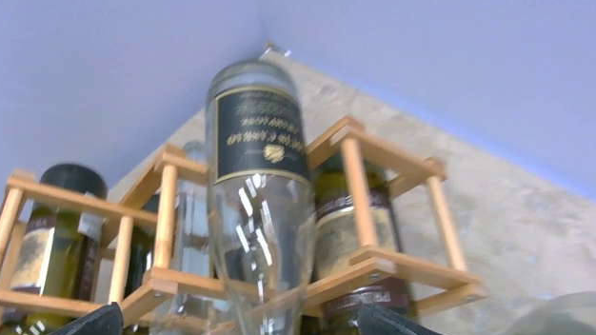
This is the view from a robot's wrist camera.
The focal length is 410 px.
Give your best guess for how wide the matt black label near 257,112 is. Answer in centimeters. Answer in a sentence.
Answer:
The estimated width of the matt black label near 257,112 is 6.9 centimeters.
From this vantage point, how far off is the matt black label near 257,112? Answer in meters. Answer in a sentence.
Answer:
The camera is separated from the matt black label near 257,112 by 0.313 meters.
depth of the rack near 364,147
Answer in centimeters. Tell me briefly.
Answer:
The rack near 364,147 sits 33.2 centimeters from the camera.
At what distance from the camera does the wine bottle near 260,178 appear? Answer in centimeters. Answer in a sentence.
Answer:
Looking through the camera, the wine bottle near 260,178 is about 29.3 centimeters away.
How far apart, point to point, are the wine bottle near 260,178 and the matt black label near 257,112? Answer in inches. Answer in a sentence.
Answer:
The real-world distance between the wine bottle near 260,178 and the matt black label near 257,112 is approximately 2.2 inches.
